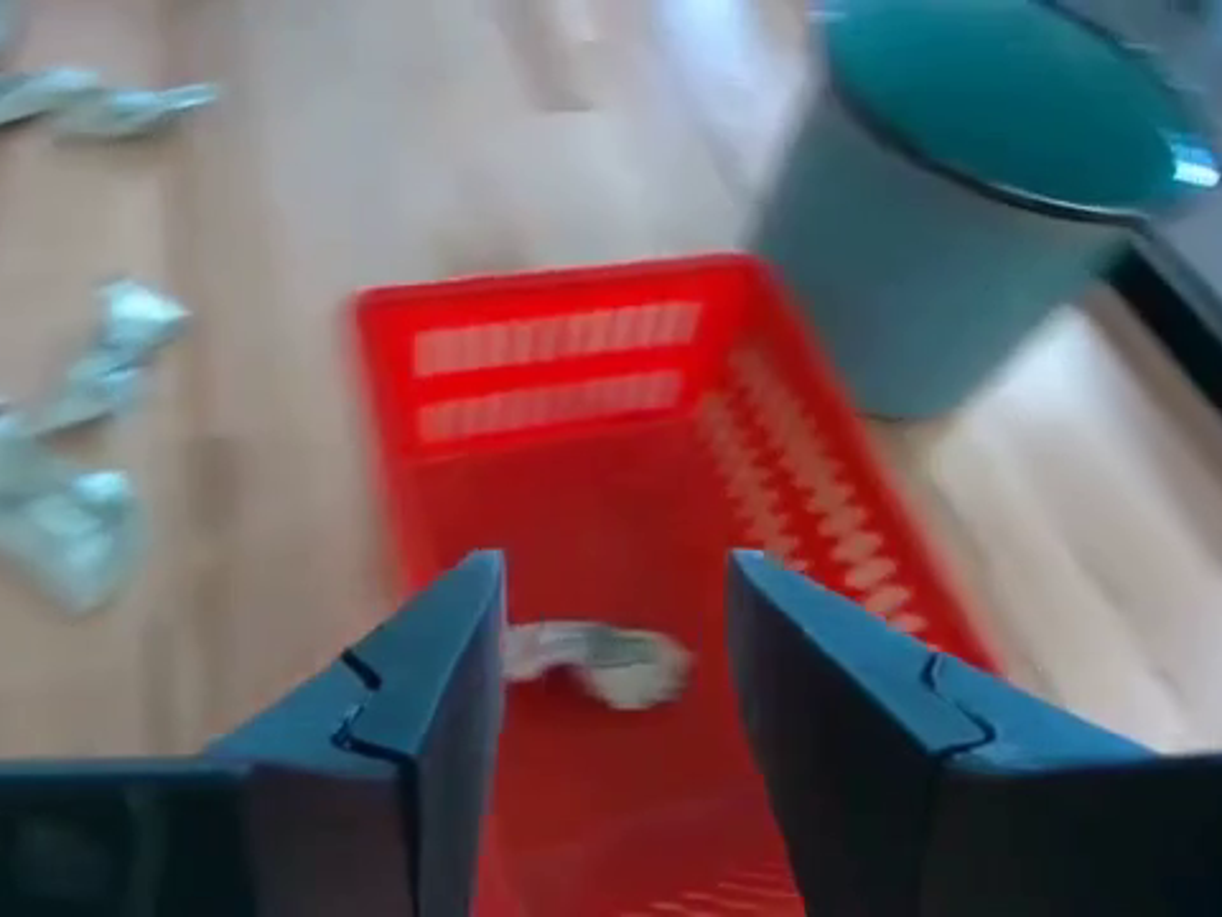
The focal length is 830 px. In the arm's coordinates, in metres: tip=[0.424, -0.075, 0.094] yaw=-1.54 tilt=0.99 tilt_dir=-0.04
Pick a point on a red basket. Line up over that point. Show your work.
Red basket: at (619, 424)
Going straight down, the gripper lands at: (555, 793)
Error right in the picture ≈ 0.018 m
Error up in the picture ≈ 0.106 m
Picture right, in the arm's axes = (cos(yaw), sin(yaw)) = (cos(-1.54), sin(-1.54)) = (0.031, -1.000)
Picture up, in the arm's axes = (-sin(yaw), cos(yaw)) = (1.000, 0.031)
Move = error right * picture right + error up * picture up = 0.018 * (0.031, -1.000) + 0.106 * (1.000, 0.031) = (0.107, -0.015) m
New position = tip + move = (0.424, -0.075) + (0.107, -0.015) = (0.531, -0.090) m
Length of the move = sqrt(0.107^2 + (-0.015)^2) = 0.108 m
Already lined up (within 0.02 m)? 0.108 >= 0.02, so no
